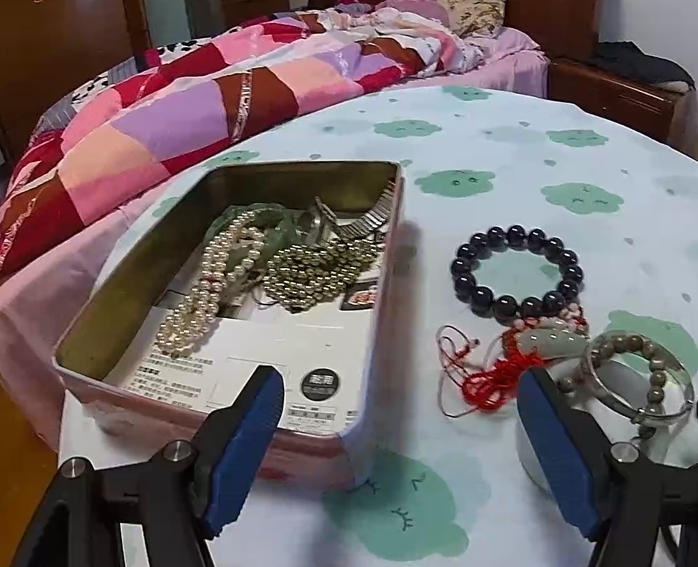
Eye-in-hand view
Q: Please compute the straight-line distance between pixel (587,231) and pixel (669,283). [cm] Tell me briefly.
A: Best guess: 7.3 cm.
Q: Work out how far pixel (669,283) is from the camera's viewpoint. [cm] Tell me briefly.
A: Somewhere near 19.2 cm.
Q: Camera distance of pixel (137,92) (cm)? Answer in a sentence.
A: It's about 85.6 cm away.
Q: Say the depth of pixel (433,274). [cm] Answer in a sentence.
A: It's 23.6 cm away.
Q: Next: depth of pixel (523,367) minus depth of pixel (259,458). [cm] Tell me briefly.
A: 7.0 cm, approximately.
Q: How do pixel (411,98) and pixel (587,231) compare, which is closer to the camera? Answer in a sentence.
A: I'd say pixel (587,231).
